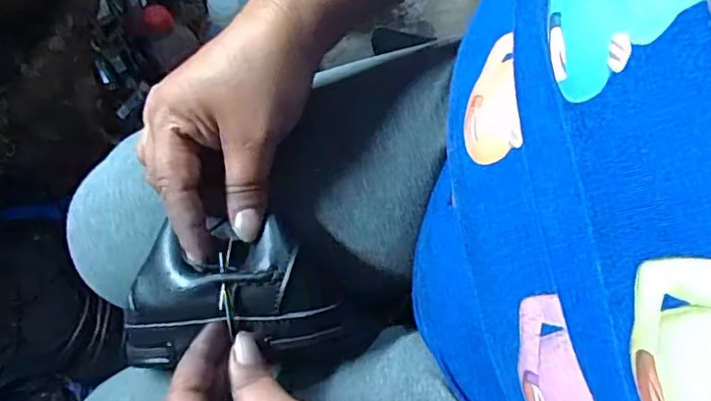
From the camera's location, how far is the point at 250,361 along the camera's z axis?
0.275 meters

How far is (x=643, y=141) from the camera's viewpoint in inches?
5.85

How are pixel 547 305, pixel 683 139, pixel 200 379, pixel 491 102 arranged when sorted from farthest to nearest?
pixel 200 379 > pixel 491 102 > pixel 547 305 > pixel 683 139

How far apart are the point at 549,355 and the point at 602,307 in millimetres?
39

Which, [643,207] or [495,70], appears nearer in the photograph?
[643,207]

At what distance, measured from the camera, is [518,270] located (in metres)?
0.210

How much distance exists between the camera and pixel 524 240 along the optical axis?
0.675ft

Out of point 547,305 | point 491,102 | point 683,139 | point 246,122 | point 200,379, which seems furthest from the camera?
point 246,122

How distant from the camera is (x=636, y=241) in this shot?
5.98 inches

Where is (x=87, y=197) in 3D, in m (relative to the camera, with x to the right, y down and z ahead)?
(-0.157, -0.002, 0.342)

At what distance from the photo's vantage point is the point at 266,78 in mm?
280

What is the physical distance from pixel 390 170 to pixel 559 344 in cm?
15.3

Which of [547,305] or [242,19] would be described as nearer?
[547,305]

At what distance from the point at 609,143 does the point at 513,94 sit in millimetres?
66

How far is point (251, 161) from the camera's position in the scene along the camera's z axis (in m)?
0.290

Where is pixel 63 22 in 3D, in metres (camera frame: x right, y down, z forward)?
(-0.283, -0.173, 0.563)

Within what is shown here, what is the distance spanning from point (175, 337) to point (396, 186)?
14.1cm

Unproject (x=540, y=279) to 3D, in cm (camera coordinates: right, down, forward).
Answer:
(6.4, 2.7, 20.2)

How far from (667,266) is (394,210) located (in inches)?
7.63

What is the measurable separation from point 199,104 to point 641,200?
20.2 centimetres

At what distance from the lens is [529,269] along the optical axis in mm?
205

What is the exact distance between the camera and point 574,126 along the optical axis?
0.171 m

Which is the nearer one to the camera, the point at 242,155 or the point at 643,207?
the point at 643,207
